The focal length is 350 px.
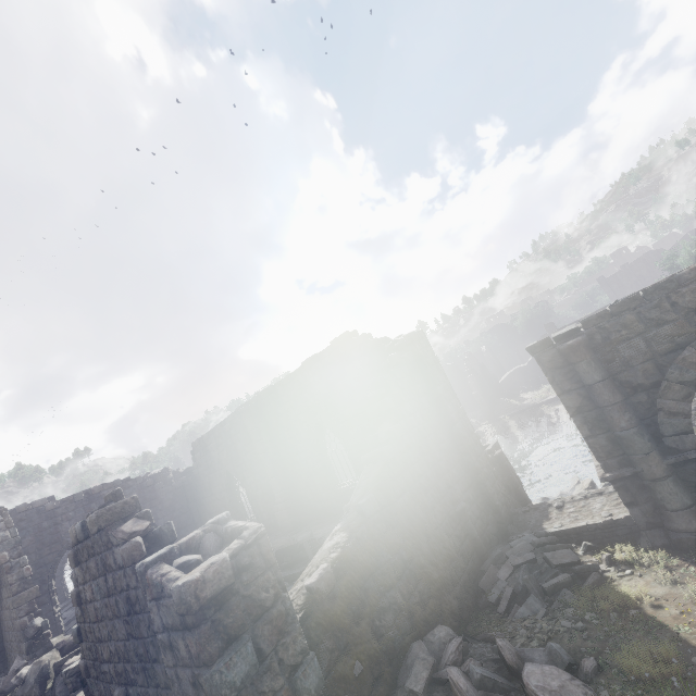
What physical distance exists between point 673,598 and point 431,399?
7.23 metres

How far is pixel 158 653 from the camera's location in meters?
5.88

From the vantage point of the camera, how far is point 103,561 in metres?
6.95

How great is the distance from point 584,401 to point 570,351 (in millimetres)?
1385

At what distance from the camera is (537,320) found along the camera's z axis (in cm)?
7356

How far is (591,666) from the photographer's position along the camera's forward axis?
5.60m

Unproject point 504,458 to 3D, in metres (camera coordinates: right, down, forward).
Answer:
(6.27, 4.43, 13.98)

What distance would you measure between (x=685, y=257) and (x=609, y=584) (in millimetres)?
41881

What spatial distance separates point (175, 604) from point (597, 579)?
873cm

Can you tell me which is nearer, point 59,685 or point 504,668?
point 504,668

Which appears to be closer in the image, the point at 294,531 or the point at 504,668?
the point at 504,668

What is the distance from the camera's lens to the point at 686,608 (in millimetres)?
6258

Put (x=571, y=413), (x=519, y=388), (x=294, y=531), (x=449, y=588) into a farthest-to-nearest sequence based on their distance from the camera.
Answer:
(x=519, y=388), (x=294, y=531), (x=571, y=413), (x=449, y=588)

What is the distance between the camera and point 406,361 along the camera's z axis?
40.5ft

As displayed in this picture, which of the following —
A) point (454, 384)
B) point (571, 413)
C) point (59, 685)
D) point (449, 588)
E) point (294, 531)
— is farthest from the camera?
point (454, 384)

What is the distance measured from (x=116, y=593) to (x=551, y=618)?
8.76 metres

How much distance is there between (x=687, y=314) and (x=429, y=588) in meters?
8.67

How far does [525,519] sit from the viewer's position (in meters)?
11.5

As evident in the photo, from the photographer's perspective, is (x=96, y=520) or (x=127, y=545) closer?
(x=127, y=545)

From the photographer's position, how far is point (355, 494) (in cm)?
853

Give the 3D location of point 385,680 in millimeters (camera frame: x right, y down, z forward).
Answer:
(652, 5773, 6047)

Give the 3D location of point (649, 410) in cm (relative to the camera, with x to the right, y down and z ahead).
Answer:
(732, 152, 845)

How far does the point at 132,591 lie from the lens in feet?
20.6
